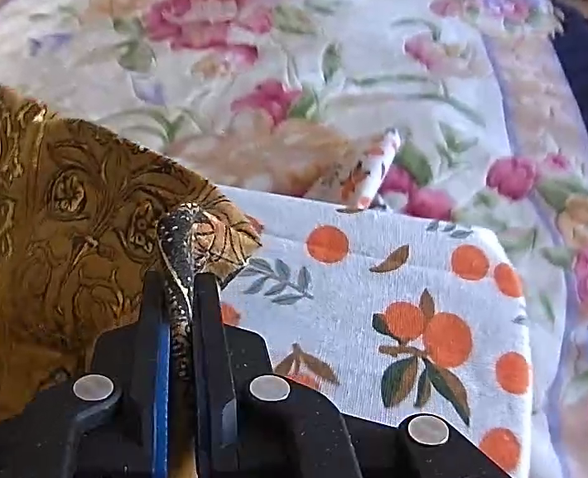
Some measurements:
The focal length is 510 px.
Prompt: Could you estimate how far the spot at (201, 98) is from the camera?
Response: 711 millimeters

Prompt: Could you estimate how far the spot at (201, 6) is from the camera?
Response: 892 millimeters

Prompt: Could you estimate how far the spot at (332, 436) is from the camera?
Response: 72 millimeters

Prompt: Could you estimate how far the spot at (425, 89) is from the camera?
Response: 768 millimeters

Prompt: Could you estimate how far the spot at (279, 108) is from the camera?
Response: 709 millimeters

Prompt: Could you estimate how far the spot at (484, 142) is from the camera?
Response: 702 millimeters

